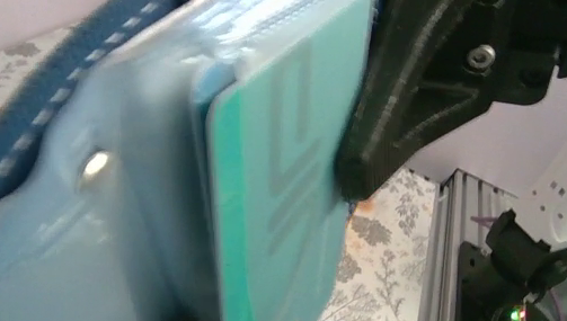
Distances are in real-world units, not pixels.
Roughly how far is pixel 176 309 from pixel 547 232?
0.544 meters

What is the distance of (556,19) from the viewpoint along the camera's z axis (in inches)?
5.80

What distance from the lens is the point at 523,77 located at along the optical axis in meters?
0.152

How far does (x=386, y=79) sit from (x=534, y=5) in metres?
0.072

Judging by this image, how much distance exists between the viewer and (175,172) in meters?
0.062

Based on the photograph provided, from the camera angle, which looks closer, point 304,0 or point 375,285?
point 304,0

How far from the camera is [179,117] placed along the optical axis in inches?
2.25

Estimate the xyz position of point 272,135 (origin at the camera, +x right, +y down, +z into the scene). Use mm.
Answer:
(-2, -3, 68)

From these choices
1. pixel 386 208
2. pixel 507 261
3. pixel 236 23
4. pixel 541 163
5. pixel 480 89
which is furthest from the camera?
pixel 541 163

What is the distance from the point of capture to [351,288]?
23.30 inches

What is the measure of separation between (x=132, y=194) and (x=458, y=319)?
62.2cm

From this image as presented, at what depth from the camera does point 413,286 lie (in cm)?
63.4

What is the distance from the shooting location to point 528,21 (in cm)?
14.9

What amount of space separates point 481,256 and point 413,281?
13.6 cm

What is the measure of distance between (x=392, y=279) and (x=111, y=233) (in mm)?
607

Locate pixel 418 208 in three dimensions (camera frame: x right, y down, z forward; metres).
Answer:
(0.210, 0.076, 0.779)

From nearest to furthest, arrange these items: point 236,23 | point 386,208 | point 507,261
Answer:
point 236,23 → point 507,261 → point 386,208

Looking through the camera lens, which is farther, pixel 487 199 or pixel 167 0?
pixel 487 199

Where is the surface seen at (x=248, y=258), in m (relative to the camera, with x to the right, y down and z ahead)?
(-0.005, 0.015, 0.073)

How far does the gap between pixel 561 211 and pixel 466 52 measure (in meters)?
0.452

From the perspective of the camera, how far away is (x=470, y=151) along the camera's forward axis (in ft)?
2.941

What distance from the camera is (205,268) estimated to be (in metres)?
0.071

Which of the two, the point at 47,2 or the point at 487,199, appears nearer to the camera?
the point at 47,2
